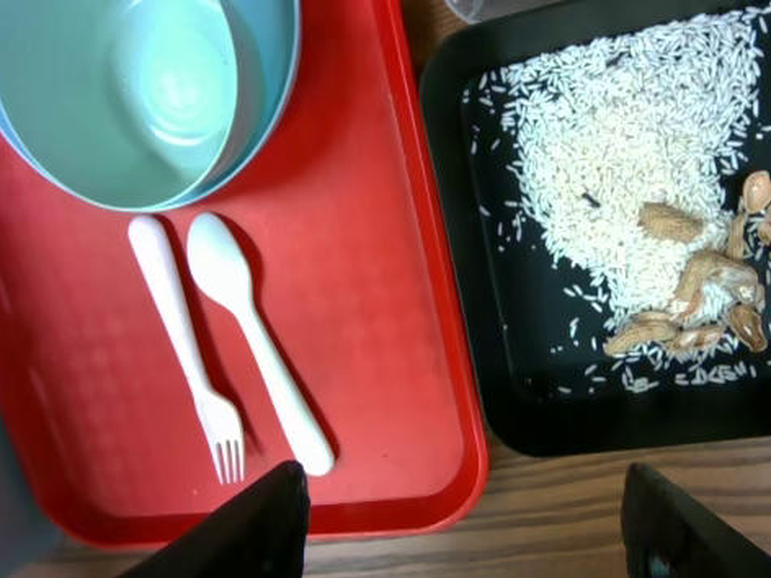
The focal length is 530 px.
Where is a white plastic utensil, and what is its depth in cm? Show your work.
Location: (219, 270)
Edge pixels: (194, 219), (322, 474)
Apparent span = sqrt((322 - 194)**2 + (474 - 219)**2) = 285 px
Real span ~ 15.6 cm
Depth = focal length * real span / apparent span = 530 * 15.6 / 285 = 29.0 cm
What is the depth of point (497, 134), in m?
0.248
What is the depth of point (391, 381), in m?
0.287
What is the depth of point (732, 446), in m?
0.266
